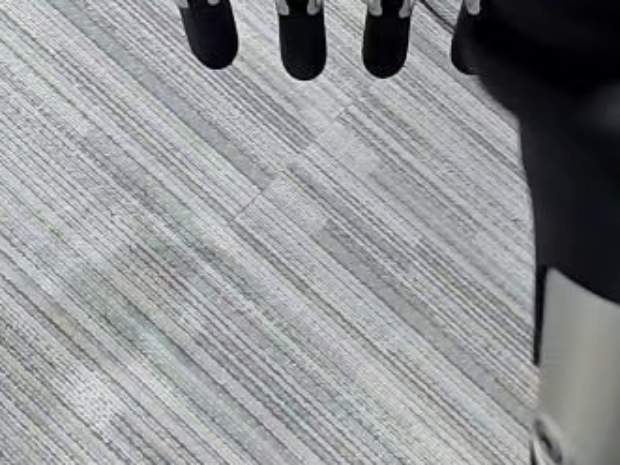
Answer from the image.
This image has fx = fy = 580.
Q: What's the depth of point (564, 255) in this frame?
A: Point (564, 255) sits about 0.076 metres away.
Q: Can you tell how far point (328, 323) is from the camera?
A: Depth: 0.618 metres.
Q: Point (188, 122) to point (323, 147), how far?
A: I'd say 0.152 metres.
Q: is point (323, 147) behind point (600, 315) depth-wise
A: Yes
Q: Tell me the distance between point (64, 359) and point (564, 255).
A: My estimate is 0.587 metres.
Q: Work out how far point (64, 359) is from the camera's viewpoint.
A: Looks like 0.590 metres.
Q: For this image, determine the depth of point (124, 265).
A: I'd say 0.617 metres.
